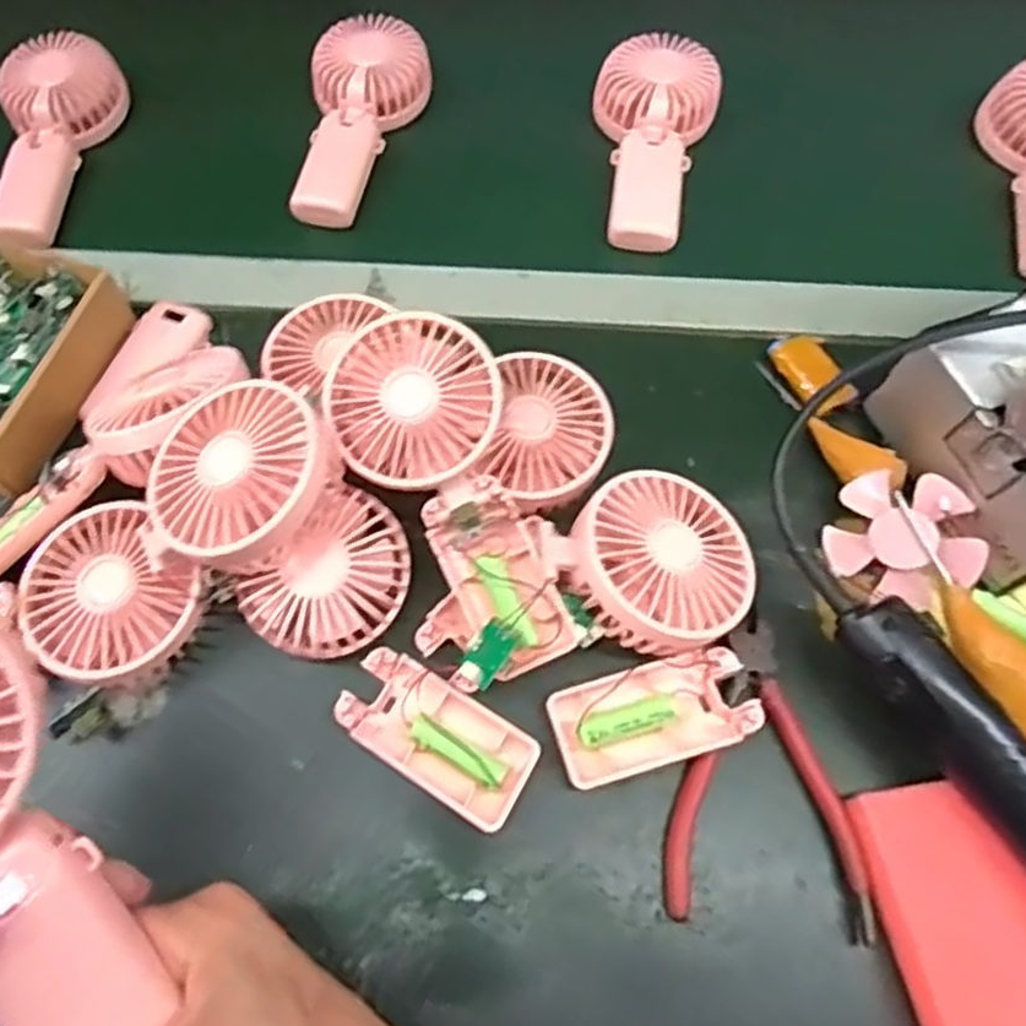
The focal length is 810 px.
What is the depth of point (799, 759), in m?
0.386
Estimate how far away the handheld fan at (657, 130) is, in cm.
58.4
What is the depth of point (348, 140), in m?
0.589
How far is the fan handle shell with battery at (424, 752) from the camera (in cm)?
39.9
